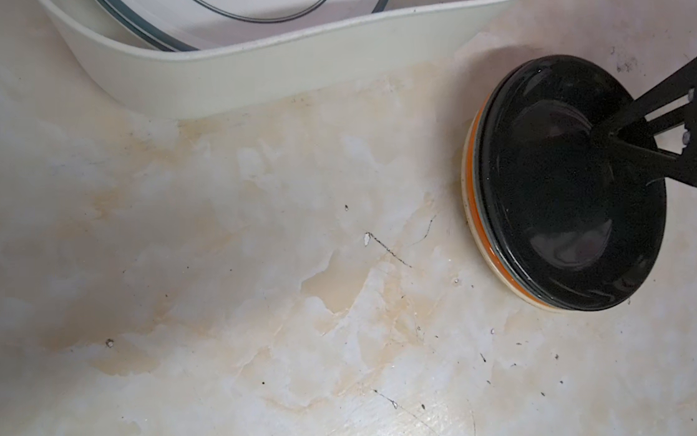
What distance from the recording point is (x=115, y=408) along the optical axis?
0.621 ft

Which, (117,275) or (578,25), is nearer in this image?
(117,275)

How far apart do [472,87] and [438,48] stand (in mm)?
53

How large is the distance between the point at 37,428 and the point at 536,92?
32.1 cm

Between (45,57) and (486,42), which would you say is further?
(486,42)

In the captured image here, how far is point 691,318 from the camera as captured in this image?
1.094 ft

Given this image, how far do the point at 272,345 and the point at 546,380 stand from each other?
186 millimetres

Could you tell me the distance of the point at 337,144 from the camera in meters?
0.256

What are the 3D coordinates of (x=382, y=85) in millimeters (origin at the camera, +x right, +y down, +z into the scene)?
(22, -77, 275)

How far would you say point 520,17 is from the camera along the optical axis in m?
0.327

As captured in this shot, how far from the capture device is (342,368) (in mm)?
230

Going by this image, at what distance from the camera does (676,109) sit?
0.939 ft

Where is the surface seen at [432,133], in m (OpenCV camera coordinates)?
(0.054, -0.050, 0.280)

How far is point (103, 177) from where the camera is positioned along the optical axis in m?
0.208

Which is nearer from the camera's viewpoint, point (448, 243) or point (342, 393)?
point (342, 393)

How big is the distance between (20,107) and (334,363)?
0.197 meters

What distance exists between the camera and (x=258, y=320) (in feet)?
0.720

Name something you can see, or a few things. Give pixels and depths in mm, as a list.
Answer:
- bare table [254, 286]: 222 mm
